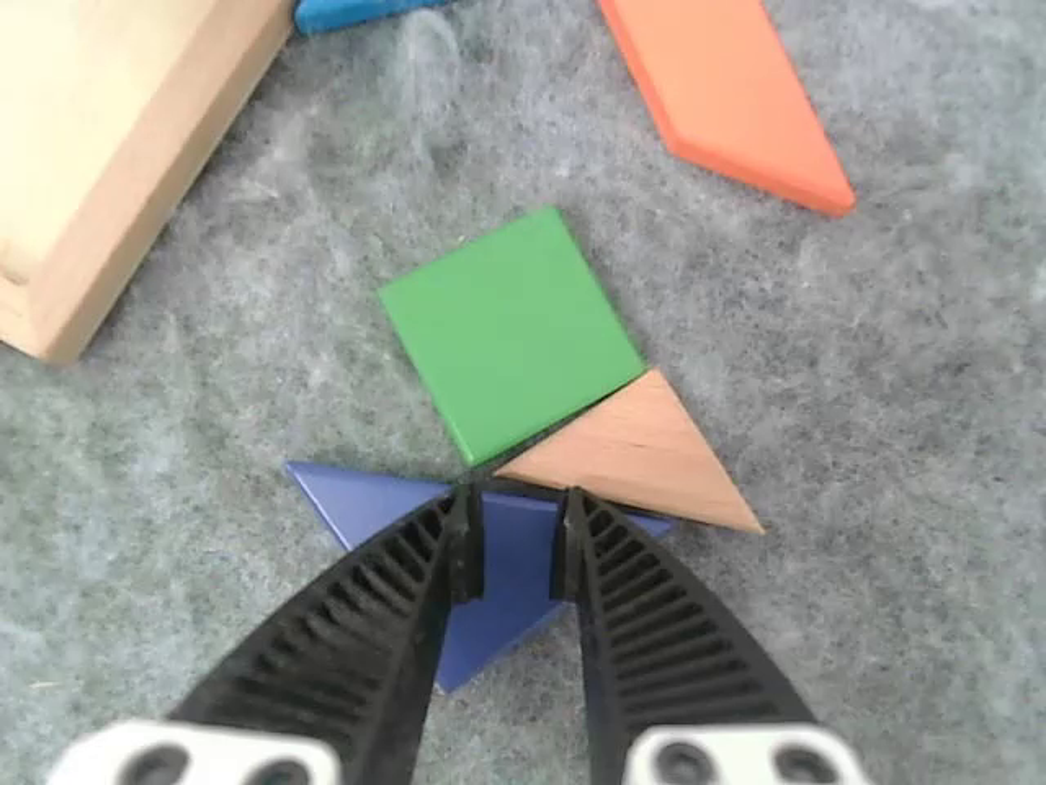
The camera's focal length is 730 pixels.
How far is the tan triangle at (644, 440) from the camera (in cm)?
13.2
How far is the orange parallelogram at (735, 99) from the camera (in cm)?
13.3
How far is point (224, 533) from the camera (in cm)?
13.5
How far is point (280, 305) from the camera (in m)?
0.138
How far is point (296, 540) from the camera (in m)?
0.135
